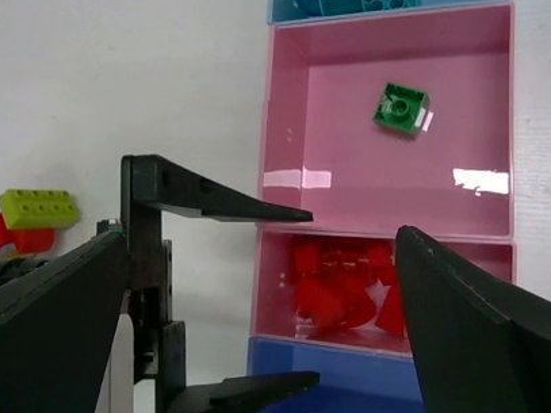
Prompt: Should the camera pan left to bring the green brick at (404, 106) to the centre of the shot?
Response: no

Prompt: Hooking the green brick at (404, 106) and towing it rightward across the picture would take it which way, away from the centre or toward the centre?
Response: away from the centre

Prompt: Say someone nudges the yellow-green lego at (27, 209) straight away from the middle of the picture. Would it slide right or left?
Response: left

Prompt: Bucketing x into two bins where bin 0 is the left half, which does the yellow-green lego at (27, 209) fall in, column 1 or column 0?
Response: column 0

